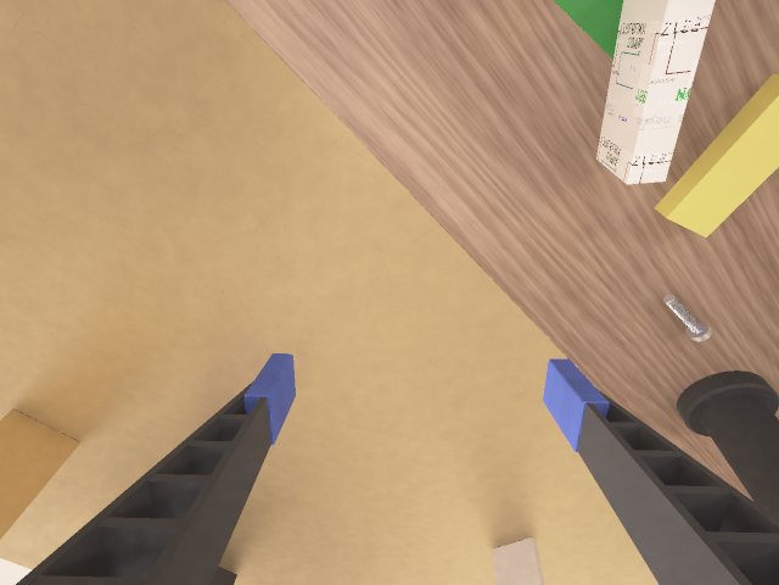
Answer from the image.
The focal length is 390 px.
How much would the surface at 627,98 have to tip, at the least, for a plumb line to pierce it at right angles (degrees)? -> approximately 90 degrees
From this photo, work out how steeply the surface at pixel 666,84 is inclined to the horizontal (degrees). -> approximately 0 degrees
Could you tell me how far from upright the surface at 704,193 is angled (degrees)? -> approximately 90 degrees
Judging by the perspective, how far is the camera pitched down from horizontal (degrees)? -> approximately 55 degrees
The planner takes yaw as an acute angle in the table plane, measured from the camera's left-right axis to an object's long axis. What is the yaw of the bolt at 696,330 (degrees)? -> approximately 41 degrees
